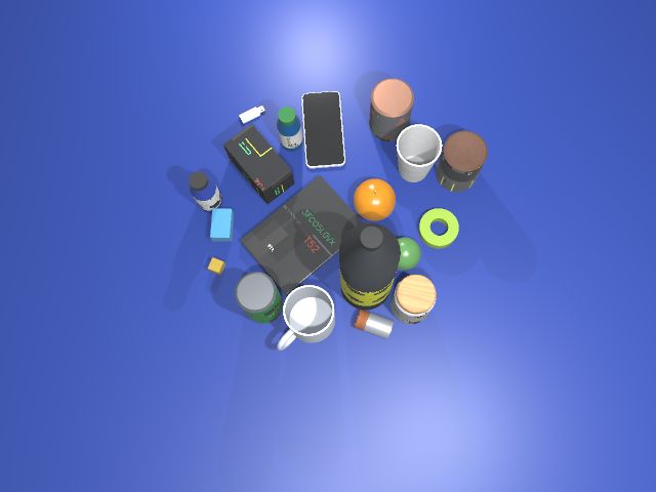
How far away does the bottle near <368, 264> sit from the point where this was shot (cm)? 92.9 cm, roughly.
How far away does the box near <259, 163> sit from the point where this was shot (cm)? 118.3 cm, roughly.
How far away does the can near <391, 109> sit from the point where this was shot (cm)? 115.8 cm, roughly.
